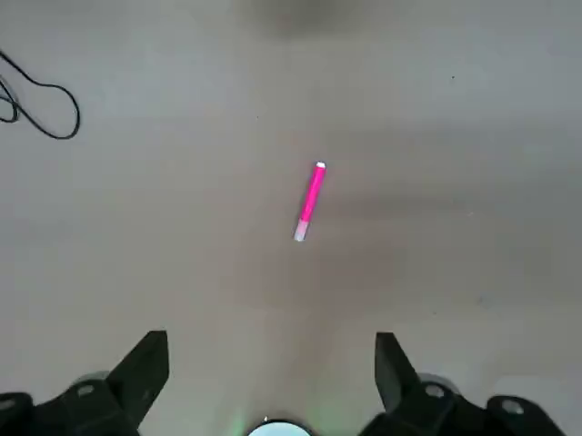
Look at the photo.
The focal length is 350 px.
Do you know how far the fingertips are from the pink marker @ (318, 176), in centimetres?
41.7 centimetres from the fingertips.
